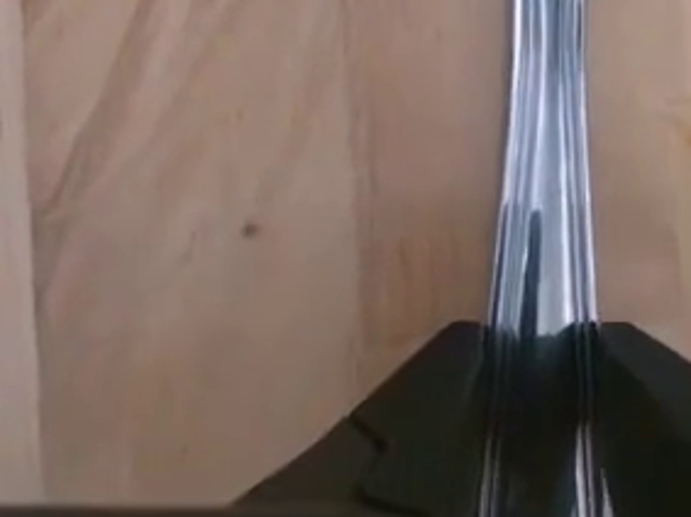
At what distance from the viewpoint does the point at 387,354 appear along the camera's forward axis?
114 mm

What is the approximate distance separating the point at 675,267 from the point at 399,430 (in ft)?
0.190

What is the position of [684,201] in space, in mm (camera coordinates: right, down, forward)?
(50, -8, 110)

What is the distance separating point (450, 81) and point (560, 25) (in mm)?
18

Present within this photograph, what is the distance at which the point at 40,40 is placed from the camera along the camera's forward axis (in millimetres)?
121

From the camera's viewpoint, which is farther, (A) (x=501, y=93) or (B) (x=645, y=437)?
(A) (x=501, y=93)

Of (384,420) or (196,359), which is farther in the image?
(196,359)

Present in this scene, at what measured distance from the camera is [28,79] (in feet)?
0.397

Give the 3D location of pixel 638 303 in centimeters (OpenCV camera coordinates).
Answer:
(4.2, 0.7, 11.0)

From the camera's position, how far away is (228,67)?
118 millimetres

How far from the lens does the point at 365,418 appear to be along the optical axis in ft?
0.249

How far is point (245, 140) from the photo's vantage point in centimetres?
11.7

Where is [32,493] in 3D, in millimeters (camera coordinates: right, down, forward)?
(-42, 32, 119)

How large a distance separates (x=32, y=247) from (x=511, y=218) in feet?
0.222

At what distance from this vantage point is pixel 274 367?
4.56 inches

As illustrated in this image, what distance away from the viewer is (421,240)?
0.373 feet

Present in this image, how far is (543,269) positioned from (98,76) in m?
0.069

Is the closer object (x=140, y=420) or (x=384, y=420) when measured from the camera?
(x=384, y=420)

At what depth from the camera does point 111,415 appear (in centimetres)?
11.8
